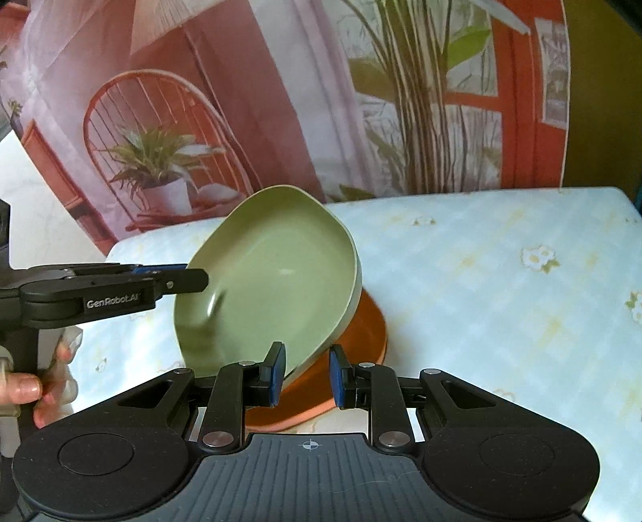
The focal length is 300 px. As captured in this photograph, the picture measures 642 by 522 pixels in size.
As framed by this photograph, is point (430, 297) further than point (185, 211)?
No

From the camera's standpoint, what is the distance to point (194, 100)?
0.392 metres

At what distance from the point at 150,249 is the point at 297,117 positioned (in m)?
0.354

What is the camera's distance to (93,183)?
605 millimetres

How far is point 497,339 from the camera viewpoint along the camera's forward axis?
8.30 inches

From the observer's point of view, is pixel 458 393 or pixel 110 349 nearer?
pixel 458 393

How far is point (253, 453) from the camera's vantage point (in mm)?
53

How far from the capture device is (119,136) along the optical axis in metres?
0.473

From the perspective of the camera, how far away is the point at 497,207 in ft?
1.023

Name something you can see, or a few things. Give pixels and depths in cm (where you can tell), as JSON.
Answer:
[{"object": "green plate", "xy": [273, 281], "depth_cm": 20.4}, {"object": "orange plate", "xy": [361, 361]}]

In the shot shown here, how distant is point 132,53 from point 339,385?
0.553 m

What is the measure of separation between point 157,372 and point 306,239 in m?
0.244

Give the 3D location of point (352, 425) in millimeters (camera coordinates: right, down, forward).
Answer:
(34, 111, 210)

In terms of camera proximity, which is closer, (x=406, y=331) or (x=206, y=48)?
(x=406, y=331)

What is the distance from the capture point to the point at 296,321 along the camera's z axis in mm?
182

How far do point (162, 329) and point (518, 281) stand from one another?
409mm

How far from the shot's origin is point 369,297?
0.238 meters

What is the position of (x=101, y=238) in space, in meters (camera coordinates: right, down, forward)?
(-0.665, -0.135, 0.803)
